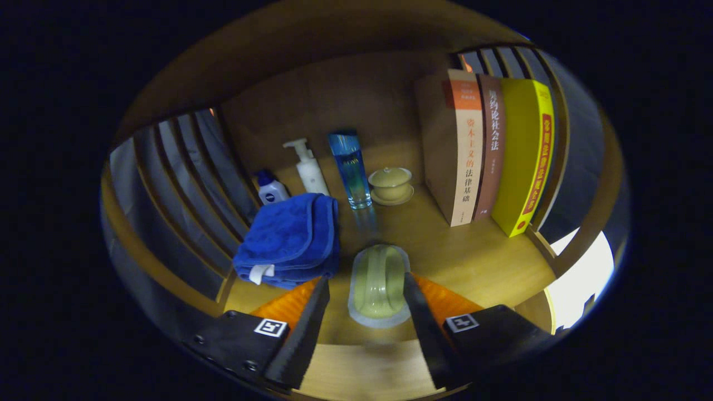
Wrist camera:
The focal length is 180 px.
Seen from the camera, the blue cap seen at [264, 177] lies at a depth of 0.351 m.
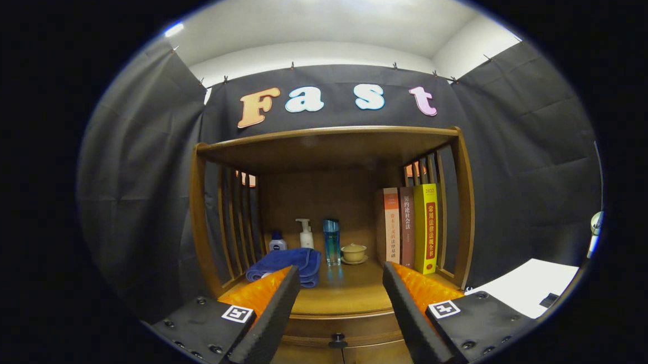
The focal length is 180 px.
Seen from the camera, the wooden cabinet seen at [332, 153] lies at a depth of 0.448 m.
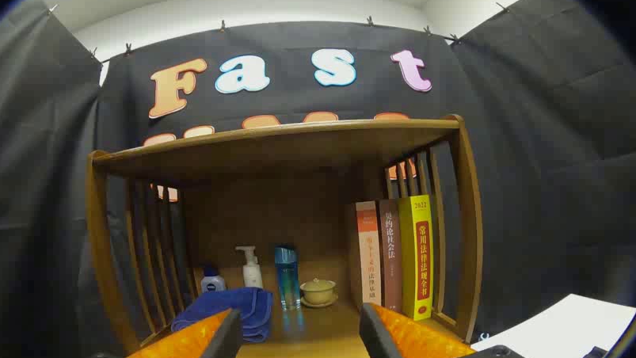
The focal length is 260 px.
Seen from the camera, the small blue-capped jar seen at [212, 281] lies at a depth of 0.553 m.
